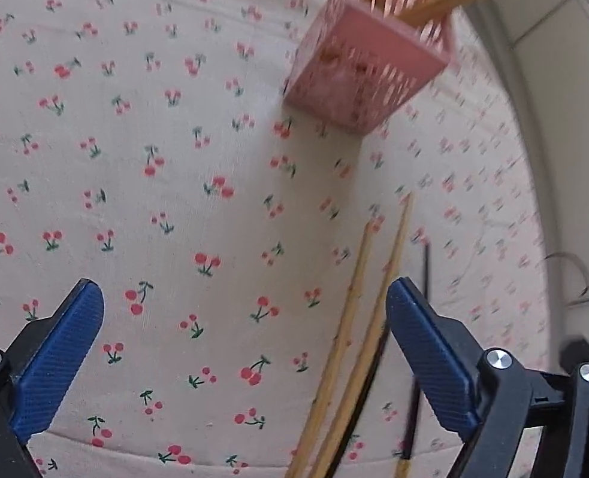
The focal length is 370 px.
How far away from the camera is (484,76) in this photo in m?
0.38

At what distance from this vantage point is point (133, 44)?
0.21m

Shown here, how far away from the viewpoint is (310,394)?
0.682ft

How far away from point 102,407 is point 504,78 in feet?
3.93

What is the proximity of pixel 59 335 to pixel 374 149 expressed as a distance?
24.4cm

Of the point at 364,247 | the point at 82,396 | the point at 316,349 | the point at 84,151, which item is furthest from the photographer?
the point at 364,247

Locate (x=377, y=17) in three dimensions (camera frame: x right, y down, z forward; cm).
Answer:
(4.6, -10.9, 16.0)

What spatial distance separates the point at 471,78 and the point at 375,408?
0.35 m

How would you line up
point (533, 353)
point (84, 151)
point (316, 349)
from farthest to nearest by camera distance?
point (533, 353) → point (316, 349) → point (84, 151)

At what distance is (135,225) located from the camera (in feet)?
0.61

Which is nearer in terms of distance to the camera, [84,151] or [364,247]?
[84,151]

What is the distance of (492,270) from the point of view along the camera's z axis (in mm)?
298

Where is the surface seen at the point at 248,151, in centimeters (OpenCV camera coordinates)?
(-2.8, -5.4, 22.5)

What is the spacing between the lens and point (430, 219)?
0.28 metres

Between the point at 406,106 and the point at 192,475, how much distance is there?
1.034ft

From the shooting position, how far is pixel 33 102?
0.17m

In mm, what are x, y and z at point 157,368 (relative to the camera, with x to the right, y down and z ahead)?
(-69, 70, 176)

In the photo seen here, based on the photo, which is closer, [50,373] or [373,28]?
[50,373]

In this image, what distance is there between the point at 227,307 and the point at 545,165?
918 mm

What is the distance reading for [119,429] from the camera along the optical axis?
16.0cm

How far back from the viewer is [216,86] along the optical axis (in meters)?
0.23

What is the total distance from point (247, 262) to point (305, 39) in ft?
0.56

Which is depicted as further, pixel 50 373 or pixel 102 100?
pixel 102 100
